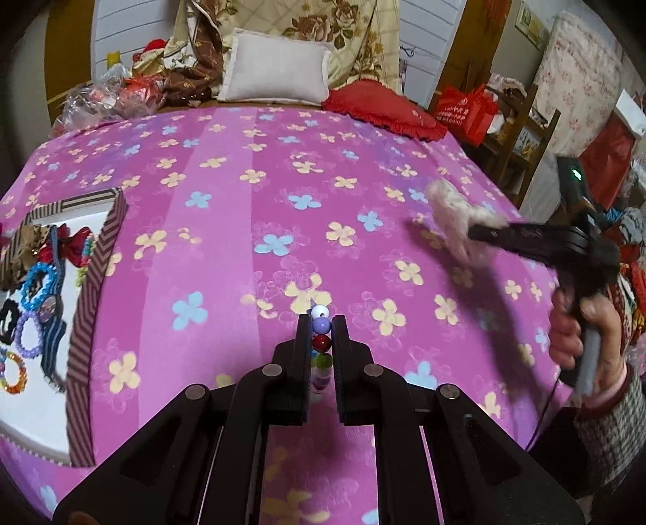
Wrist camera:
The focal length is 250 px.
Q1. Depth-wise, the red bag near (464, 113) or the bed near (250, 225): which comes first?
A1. The nearer one is the bed.

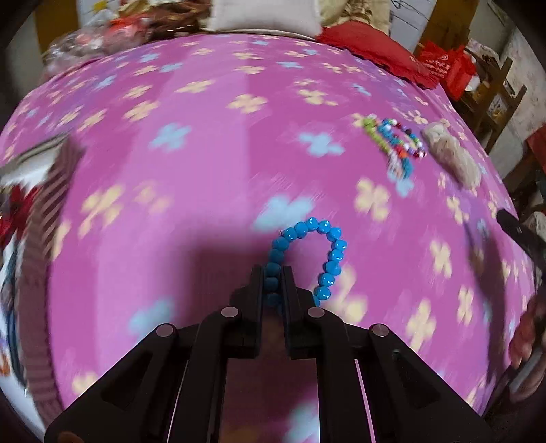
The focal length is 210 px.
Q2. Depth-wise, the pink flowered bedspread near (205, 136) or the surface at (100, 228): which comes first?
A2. The nearer one is the surface at (100, 228).

